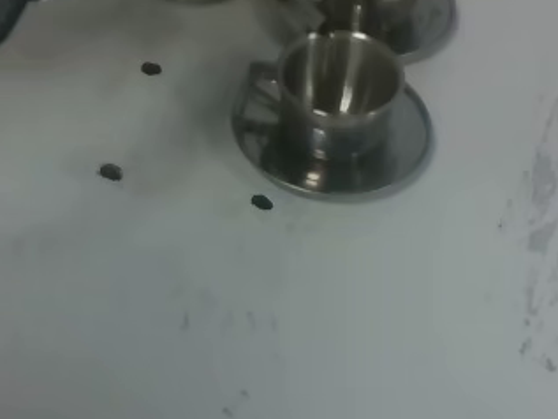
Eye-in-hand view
### what depth is the surface at (405,235) at
(in meters) Tell me briefly.
The camera sees the surface at (405,235) at a depth of 0.486m.

### I'd like the distance from the camera to the surface at (80,284). (in meters) Tell me briefly.
Looking through the camera, the surface at (80,284) is about 0.453m away.

### I'd like to know how much farther the surface at (69,6) is than the surface at (356,201) from where the camera is. (in meters) Tell me briefly.
The difference in camera distance, the surface at (69,6) minus the surface at (356,201), is 0.082m.

### How far from the camera would you say the surface at (293,185) is (meters)? Tell me briefly.
The camera is separated from the surface at (293,185) by 0.491m.

